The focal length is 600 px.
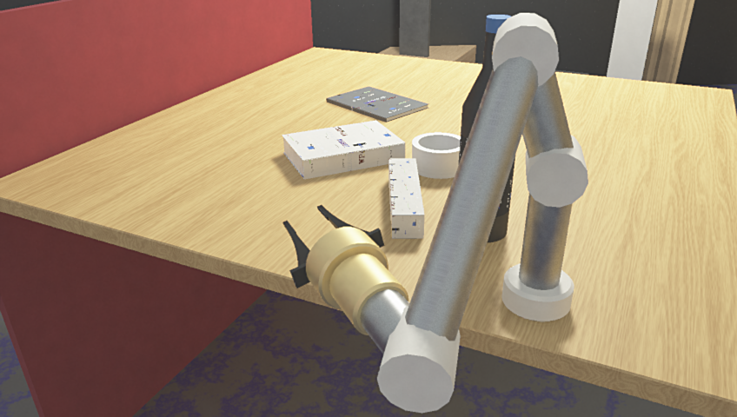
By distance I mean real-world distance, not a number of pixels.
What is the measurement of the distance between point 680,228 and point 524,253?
0.337m

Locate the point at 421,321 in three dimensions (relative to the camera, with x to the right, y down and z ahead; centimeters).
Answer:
(4.4, 9.3, 49.1)

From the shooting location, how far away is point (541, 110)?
1.940 ft

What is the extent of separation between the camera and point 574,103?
139.0cm

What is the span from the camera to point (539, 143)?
60.9 cm

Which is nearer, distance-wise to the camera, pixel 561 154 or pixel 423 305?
pixel 423 305

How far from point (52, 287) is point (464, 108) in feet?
3.022

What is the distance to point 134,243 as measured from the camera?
88.5 centimetres

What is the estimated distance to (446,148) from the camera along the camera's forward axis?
3.601 feet

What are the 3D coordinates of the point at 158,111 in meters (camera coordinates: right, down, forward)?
(-0.483, -0.223, 1.383)

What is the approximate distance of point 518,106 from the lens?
1.803ft

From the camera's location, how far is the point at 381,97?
1.415 metres

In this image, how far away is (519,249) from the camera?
828mm

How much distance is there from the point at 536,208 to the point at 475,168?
0.147 meters

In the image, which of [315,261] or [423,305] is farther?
[315,261]

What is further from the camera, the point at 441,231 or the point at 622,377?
the point at 622,377

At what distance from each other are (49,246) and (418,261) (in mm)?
796
